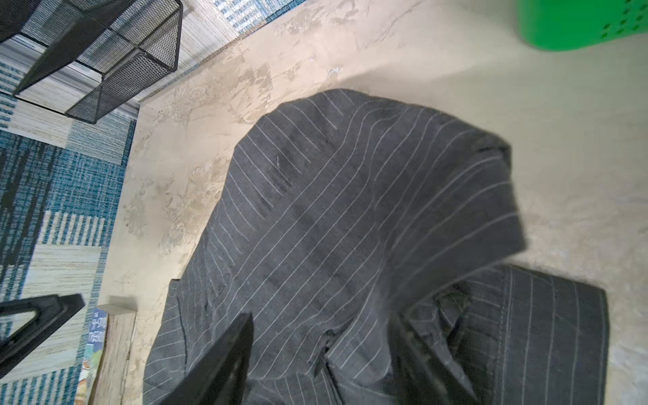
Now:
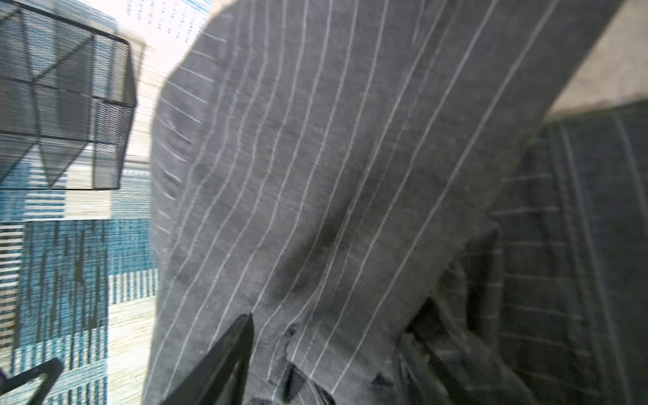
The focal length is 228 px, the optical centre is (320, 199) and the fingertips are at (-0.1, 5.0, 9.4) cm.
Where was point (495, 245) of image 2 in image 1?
[466, 313]
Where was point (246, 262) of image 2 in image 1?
[325, 281]
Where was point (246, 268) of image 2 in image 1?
[325, 285]
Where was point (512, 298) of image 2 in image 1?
[466, 341]
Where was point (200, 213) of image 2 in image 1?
[294, 239]
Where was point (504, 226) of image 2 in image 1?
[472, 304]
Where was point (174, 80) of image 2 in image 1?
[279, 126]
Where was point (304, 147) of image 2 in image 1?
[378, 229]
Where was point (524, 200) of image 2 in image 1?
[485, 295]
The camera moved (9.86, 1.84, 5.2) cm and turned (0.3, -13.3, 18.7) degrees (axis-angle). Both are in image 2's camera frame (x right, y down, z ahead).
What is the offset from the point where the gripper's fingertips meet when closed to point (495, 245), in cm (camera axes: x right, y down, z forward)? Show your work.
Match in image 1: (466, 313)
Lens distortion: small
With the camera's turn undone = (466, 313) rotated by (-0.3, 13.3, -18.7) degrees = (595, 266)
Disparity in x = 595 - 495 = 100 px
Pixels from centre = 595 - 320 = 275 px
Depth = (focal length * move right - pixels from centre * move ahead) / disparity = (228 * 9.86 - 275 * 5.2) / 100 = (2248.08 - 1430) / 100 = 818.08 / 100 = 8.2 cm
Right of the camera: about 6.3 cm
Down from the camera: about 1.5 cm
From the fingertips = (right, down, depth) - fingertips = (6.3, 1.5, 8.2) - (-0.1, 5.0, 9.4) = (6.4, -3.5, -1.2) cm
Between the fingers? no
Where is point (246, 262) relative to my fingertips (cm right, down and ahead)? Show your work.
Match in image 1: (325, 281)
Lens distortion: small
With the camera's turn undone = (325, 281) rotated by (-0.3, 13.3, -18.7) degrees = (406, 271)
Disparity in x = 406 - 246 = 160 px
Pixels from centre = 406 - 320 = 86 px
Depth = (focal length * move right - pixels from centre * move ahead) / disparity = (228 * 9.86 - 86 * 5.2) / 160 = (2248.08 - 447.2) / 160 = 1800.88 / 160 = 11.3 cm
Right of the camera: about -3.7 cm
Down from the camera: about 2.9 cm
From the fingertips = (right, down, depth) - fingertips = (-3.7, 2.9, 11.3) - (-0.1, 5.0, 9.4) = (-3.6, -2.1, 1.9) cm
Between the fingers? no
